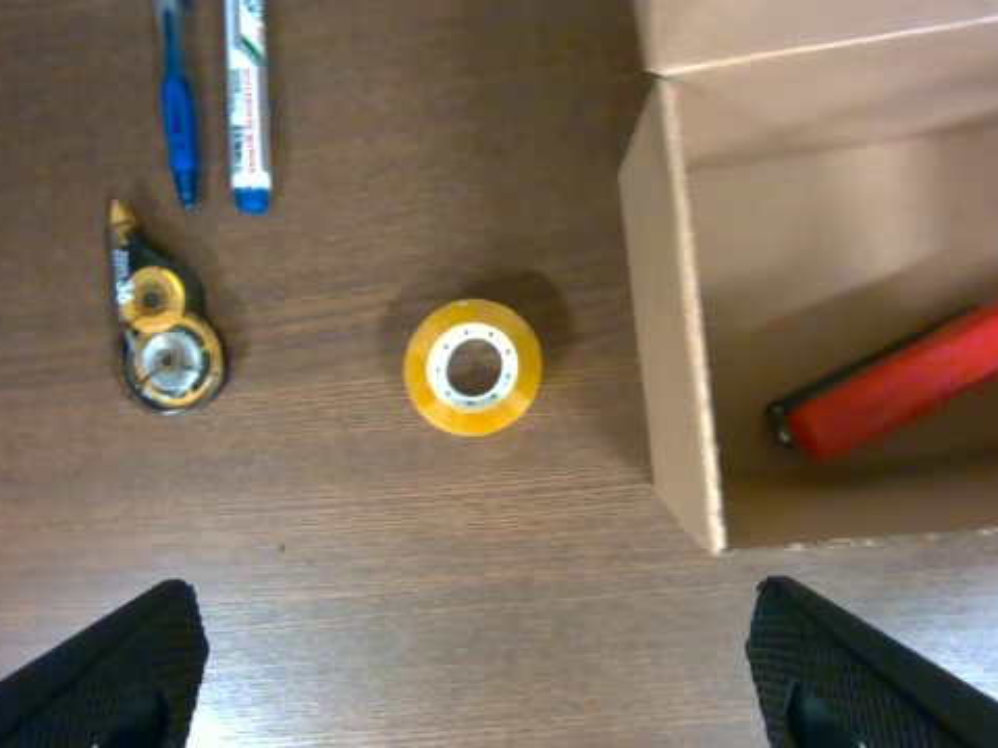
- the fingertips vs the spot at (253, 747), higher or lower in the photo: higher
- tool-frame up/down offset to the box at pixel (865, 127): 4.5 centimetres up
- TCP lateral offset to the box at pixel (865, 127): 14.4 centimetres right
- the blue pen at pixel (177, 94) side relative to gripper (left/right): left
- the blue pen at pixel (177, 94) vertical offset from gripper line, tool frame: 5.4 centimetres up
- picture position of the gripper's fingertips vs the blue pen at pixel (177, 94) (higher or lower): lower
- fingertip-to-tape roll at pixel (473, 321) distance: 18.4 centimetres
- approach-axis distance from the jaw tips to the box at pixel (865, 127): 19.7 centimetres
